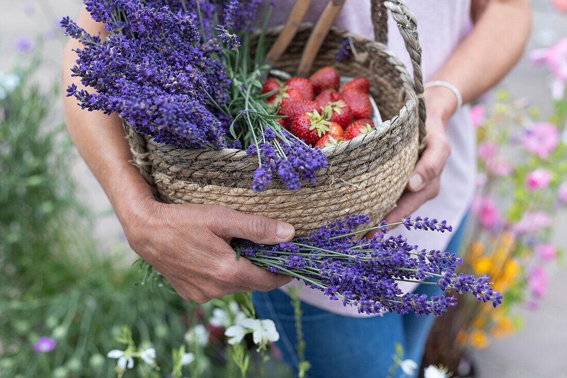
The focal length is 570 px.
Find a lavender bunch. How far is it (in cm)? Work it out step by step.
Position in the image: (371, 267)
Edge pixels: (235, 247), (498, 292)
Size in pixels = √((498 - 235)² + (292 - 247)²) = 267 px
Physical size ≈ 25.1 cm
Distance from the camera = focal length × physical size / size in pixels = 570 × 25.1 / 267 = 53.6 cm
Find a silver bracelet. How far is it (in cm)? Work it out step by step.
Position in the image: (447, 86)
Edge pixels: (431, 81), (462, 100)
Size in pixels = √((462 - 431)² + (100 - 81)²) = 36 px
Physical size ≈ 4.8 cm
Distance from the camera = focal length × physical size / size in pixels = 570 × 4.8 / 36 = 76.0 cm
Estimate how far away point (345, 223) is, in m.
0.584
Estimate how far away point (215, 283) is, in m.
0.594
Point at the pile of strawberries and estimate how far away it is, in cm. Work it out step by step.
Position in the image: (322, 107)
Edge pixels: (262, 92), (370, 116)
Size in pixels = √((370 - 262)² + (116 - 92)²) = 111 px
Physical size ≈ 13.0 cm
Distance from the camera = focal length × physical size / size in pixels = 570 × 13.0 / 111 = 66.8 cm
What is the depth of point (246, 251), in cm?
58.9
